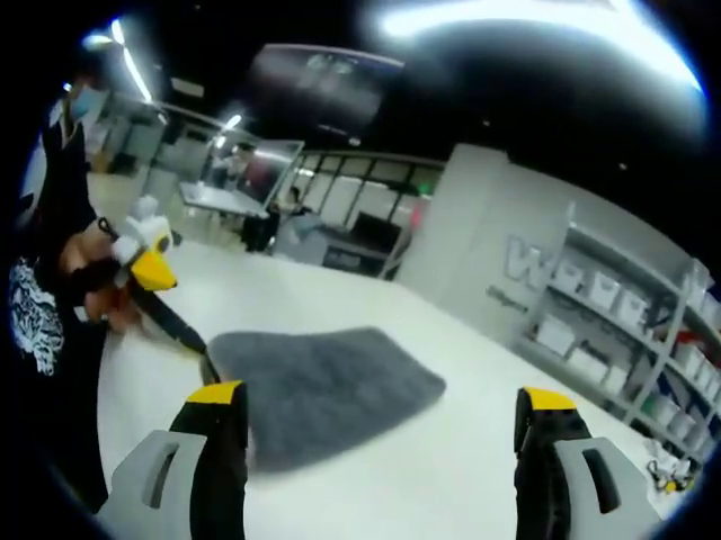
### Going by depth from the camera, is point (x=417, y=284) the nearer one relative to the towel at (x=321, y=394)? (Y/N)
N.

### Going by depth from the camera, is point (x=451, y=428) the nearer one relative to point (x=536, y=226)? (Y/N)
Y.

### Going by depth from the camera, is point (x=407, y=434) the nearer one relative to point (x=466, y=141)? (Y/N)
Y.

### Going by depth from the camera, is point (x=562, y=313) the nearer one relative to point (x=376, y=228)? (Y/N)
Y.

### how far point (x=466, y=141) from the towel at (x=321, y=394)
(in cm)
About 399 cm.

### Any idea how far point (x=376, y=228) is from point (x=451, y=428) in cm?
Estimated: 392 cm.

